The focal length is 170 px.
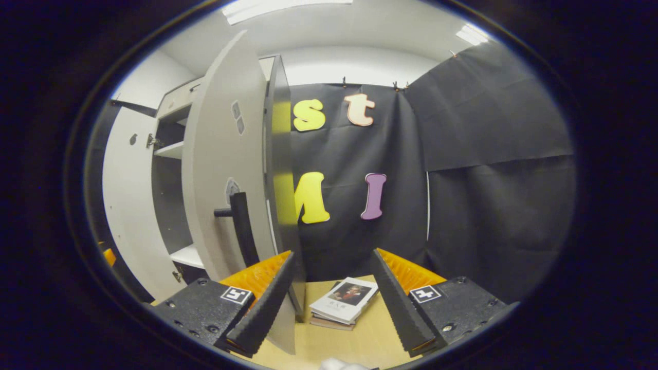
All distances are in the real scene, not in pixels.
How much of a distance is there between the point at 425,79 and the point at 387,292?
1188 millimetres

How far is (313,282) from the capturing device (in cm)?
72.2

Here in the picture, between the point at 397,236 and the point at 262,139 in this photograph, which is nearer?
the point at 262,139

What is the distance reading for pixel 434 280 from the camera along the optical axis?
7.6 cm

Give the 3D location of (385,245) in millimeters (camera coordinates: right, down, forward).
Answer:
(338, 400, 925)

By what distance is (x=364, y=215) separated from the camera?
0.927 m

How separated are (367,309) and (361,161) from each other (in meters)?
0.859

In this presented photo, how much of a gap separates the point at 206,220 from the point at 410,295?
182 mm

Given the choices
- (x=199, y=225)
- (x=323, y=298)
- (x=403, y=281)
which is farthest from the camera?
(x=323, y=298)

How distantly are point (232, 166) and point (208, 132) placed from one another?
7.7cm

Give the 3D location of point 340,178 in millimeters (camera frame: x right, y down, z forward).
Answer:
(54, -62, 933)

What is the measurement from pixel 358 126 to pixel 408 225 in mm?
758

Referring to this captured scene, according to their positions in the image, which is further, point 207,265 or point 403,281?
point 207,265

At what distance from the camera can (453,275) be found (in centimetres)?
63.1

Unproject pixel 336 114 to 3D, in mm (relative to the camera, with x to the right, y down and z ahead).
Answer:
(41, -522, 943)

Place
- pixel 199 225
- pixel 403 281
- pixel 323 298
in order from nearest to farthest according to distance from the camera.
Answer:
pixel 403 281
pixel 199 225
pixel 323 298

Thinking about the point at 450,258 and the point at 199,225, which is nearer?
the point at 199,225

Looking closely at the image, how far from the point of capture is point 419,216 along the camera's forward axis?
91.1 cm

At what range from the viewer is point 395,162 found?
939 millimetres

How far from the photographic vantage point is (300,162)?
91.4 centimetres

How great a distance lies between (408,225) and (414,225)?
0.041m

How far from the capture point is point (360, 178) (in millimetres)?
931

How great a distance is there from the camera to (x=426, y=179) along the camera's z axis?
0.914m
